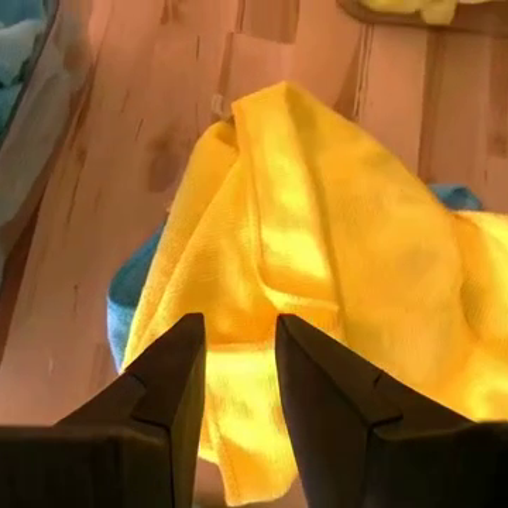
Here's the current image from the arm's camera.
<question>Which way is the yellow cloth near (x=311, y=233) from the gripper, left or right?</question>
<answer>right</answer>
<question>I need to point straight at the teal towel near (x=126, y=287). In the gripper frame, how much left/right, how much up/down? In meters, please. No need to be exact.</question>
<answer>0.05 left; 0.04 down</answer>
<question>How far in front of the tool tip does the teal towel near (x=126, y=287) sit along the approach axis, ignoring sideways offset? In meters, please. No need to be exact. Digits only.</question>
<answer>0.13</answer>
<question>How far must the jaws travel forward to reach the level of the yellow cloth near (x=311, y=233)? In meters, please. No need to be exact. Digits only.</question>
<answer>0.12</answer>
